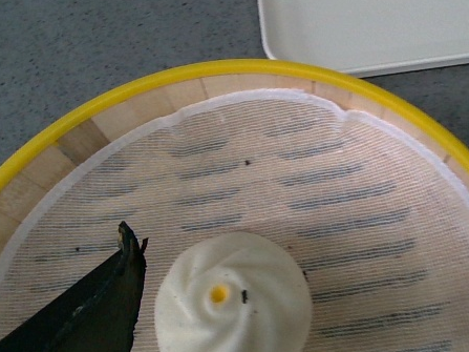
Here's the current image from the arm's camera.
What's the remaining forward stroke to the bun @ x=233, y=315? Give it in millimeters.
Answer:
14 millimeters
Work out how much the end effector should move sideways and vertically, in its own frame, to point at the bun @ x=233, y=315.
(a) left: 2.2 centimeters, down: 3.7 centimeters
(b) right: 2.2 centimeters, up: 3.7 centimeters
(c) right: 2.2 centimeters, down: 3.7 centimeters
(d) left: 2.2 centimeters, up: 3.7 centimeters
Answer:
a
